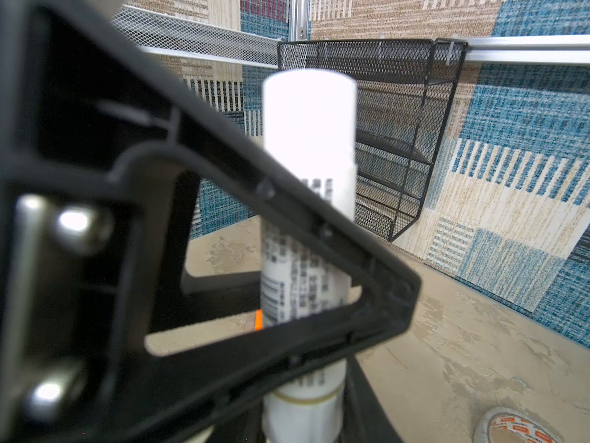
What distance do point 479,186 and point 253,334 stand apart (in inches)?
21.43

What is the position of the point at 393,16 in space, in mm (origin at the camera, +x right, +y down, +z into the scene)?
(193, -373, 474)

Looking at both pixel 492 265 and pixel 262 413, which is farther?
pixel 492 265

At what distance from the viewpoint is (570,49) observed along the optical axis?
11.98 inches

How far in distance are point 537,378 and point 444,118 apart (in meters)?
0.388

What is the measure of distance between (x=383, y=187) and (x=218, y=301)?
0.557 m

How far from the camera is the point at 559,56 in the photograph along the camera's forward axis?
31.0 centimetres

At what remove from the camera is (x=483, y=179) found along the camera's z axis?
0.450 m

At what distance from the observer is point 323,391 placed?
6.5 centimetres

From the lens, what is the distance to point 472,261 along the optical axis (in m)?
0.499

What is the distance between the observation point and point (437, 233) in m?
0.534

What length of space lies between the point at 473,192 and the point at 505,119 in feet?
0.415

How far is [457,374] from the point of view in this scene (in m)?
0.334

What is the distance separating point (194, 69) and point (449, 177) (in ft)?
1.838

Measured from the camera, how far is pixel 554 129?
1.201 ft

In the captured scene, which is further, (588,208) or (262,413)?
(588,208)

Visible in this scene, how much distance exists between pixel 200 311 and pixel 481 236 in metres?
0.559

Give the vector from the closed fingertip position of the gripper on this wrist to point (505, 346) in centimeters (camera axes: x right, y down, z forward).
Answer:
(32.2, 13.0, 28.0)

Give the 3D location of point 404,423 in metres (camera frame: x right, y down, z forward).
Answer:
(0.127, 0.217, 0.284)

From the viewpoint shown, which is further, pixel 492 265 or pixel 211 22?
pixel 211 22

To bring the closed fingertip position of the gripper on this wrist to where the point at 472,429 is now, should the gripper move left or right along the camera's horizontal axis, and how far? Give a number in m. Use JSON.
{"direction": "right", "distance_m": 0.203}

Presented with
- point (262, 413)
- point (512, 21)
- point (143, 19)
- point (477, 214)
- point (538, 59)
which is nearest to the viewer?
point (262, 413)

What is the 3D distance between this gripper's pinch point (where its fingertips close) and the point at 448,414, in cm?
31.7

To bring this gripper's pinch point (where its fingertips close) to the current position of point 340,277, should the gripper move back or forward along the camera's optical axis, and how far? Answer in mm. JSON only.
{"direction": "back", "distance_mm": 34}

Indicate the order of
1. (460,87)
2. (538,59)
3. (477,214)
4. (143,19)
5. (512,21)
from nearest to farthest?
(538,59) < (512,21) < (143,19) < (460,87) < (477,214)

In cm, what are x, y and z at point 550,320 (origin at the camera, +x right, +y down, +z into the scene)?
(45.6, 16.6, 42.9)

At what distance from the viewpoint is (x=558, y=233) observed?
395mm
